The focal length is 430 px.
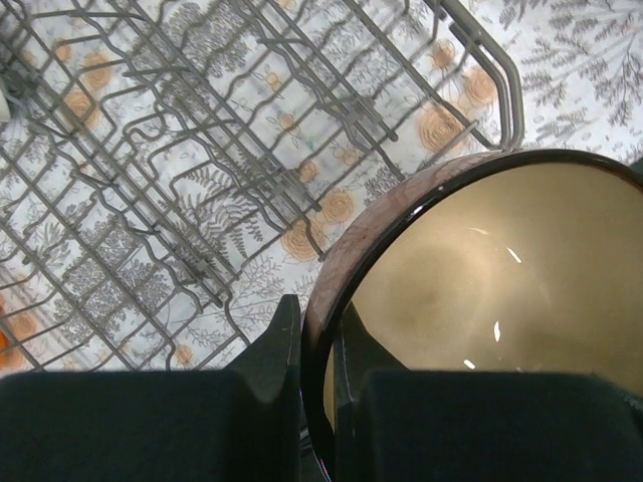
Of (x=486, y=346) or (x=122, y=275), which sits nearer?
(x=486, y=346)

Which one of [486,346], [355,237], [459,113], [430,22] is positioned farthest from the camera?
[430,22]

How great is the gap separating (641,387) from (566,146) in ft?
0.738

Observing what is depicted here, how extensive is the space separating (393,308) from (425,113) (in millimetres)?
214

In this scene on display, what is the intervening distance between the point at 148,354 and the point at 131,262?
0.096m

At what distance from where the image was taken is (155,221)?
402 millimetres

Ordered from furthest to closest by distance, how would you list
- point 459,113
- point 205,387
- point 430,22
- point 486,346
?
point 430,22, point 459,113, point 486,346, point 205,387

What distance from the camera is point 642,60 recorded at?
0.986ft

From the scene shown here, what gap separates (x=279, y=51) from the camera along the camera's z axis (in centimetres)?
34.9

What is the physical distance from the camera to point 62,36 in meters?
0.390

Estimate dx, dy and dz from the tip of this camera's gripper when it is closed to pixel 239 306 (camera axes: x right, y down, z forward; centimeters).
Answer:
(-7.7, 4.1, 25.6)

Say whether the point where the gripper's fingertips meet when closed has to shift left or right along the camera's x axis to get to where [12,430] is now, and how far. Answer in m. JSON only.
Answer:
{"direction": "left", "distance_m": 0.023}

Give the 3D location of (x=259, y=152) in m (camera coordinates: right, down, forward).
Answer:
(-0.053, -0.076, 0.373)

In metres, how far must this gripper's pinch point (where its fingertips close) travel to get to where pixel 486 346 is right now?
0.080

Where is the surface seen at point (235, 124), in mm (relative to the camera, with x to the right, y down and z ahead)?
(-73, -100, 372)

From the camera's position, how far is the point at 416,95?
33.7 cm

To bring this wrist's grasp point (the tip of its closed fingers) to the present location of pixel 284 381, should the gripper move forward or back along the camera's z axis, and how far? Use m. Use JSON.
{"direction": "back", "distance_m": 0.074}

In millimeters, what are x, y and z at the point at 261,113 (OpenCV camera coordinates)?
(-50, -107, 366)

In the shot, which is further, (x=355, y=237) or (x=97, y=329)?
(x=97, y=329)

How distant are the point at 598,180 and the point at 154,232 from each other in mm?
362

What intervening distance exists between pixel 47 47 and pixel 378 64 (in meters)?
0.290

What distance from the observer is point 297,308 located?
0.419 ft

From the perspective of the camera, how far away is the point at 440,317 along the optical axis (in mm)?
181

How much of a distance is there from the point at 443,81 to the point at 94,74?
30.5cm

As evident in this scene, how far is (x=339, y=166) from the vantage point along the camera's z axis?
0.360 m

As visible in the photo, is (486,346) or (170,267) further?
(170,267)

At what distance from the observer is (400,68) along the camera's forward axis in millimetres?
335
